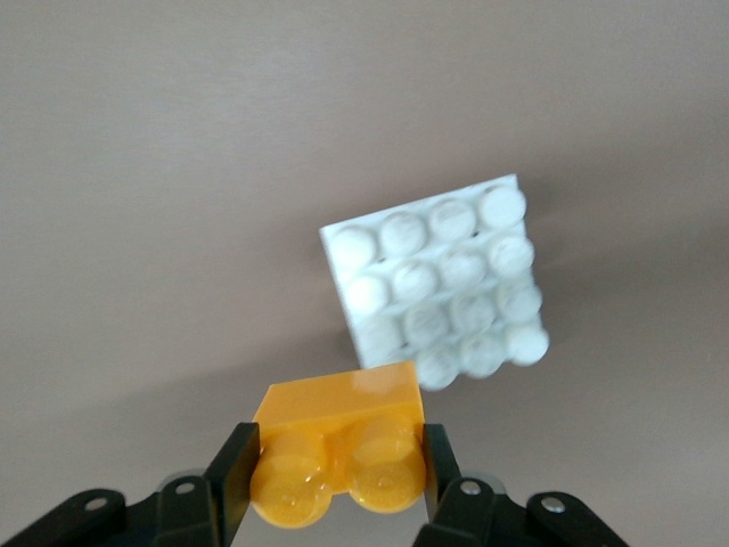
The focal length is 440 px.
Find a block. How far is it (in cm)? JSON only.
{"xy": [439, 291], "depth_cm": 28.1}
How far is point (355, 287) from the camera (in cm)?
27.4
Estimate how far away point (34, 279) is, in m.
0.284
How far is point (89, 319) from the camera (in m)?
0.294
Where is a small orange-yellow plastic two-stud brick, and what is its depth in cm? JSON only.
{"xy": [343, 432], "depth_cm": 15.5}
